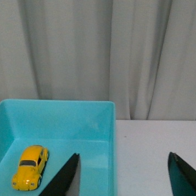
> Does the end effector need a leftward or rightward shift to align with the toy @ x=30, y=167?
Left
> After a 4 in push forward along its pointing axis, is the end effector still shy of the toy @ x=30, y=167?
Yes
